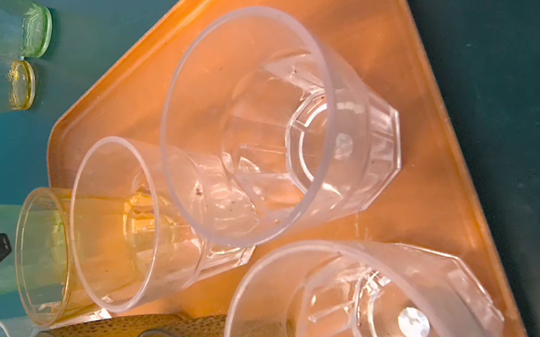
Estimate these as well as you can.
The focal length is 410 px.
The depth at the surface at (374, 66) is 22.1 cm.
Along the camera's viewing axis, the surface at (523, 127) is 18.4 cm out.
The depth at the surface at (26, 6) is 45.1 cm.
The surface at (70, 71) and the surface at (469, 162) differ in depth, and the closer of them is the surface at (469, 162).
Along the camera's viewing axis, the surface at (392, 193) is 21.1 cm out.
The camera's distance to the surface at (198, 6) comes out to 30.2 cm.
